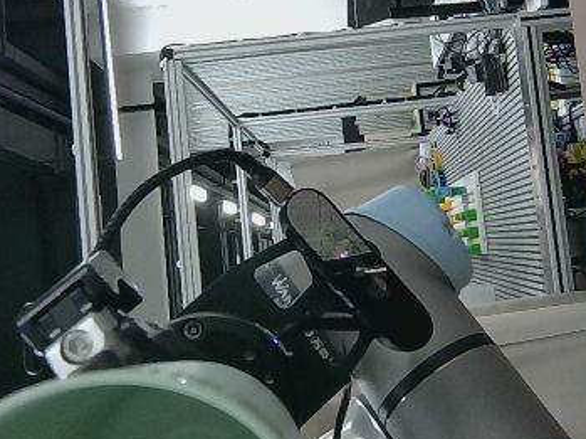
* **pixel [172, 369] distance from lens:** 20 centimetres
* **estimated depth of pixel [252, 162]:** 37 centimetres
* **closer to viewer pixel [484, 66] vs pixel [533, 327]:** pixel [533, 327]
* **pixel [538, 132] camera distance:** 199 centimetres
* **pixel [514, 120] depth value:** 215 centimetres
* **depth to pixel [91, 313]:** 23 centimetres
